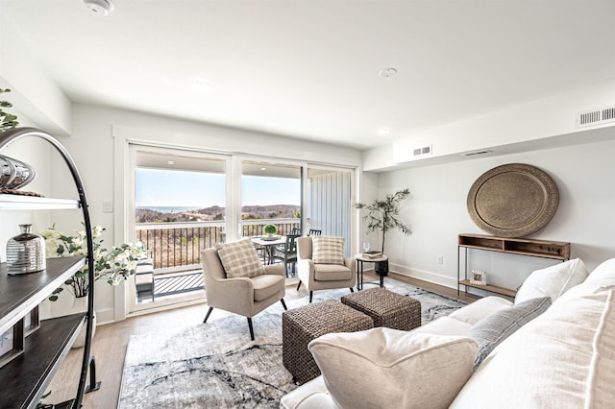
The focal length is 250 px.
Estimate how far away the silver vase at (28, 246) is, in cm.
99.4
